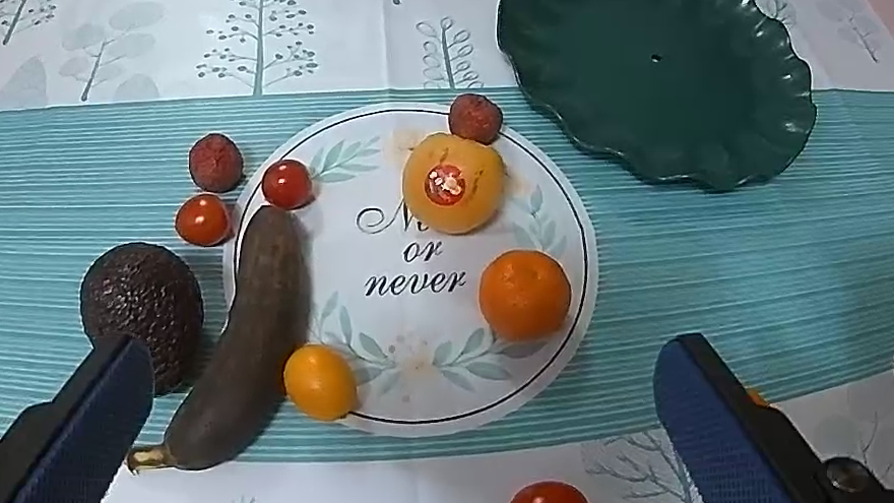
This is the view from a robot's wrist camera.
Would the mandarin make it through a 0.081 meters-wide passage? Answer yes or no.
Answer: yes
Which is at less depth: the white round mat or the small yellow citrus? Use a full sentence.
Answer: Between the white round mat and the small yellow citrus, the one closer to the camera is the small yellow citrus.
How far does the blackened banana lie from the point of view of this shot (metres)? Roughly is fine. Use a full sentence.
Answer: In camera coordinates, the blackened banana has a depth of 0.26 meters.
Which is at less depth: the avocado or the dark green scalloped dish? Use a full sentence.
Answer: Measured from the camera, the closer of the avocado and the dark green scalloped dish is the avocado.
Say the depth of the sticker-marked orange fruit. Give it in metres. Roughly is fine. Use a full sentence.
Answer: The z-distance from the camera to the sticker-marked orange fruit is 0.30 meters.
